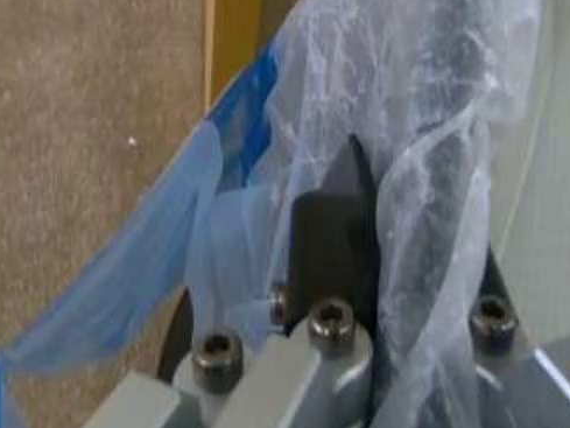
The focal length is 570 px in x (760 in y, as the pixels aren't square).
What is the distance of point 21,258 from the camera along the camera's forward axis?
1.316 ft

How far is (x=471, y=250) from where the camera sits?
10.4 cm

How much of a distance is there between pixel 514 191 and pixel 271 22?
1.337 feet

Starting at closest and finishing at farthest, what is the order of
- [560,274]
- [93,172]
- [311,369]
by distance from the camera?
[311,369] → [560,274] → [93,172]

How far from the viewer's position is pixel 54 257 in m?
0.40

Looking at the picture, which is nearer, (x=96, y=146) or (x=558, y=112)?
(x=558, y=112)

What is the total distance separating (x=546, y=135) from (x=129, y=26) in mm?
415

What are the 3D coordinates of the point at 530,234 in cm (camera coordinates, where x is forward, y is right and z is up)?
(14.3, 6.3, -0.4)

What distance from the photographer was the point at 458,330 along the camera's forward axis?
0.326 ft

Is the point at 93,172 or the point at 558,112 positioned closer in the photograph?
the point at 558,112

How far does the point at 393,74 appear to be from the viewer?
0.12 m

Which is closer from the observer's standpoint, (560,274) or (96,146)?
(560,274)

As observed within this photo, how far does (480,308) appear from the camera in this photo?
0.10 m

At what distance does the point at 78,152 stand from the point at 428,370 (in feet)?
1.28

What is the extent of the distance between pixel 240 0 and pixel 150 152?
174 mm

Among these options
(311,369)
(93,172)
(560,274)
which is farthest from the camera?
(93,172)

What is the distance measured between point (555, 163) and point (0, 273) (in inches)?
14.39

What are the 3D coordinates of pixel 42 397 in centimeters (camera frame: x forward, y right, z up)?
(36.9, -15.1, -8.6)

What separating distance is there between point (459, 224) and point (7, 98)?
42.8 centimetres

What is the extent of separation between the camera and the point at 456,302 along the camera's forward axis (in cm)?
10.1

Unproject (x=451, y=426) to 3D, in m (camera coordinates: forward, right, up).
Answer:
(0.095, 0.028, -0.027)

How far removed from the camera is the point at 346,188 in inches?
5.01

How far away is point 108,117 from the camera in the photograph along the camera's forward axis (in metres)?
0.45
